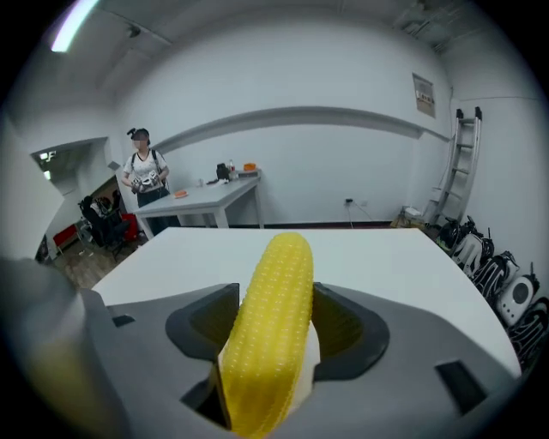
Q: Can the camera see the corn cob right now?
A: yes
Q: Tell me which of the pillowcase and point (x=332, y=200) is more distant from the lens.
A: No pillowcase in view, so I can't say.
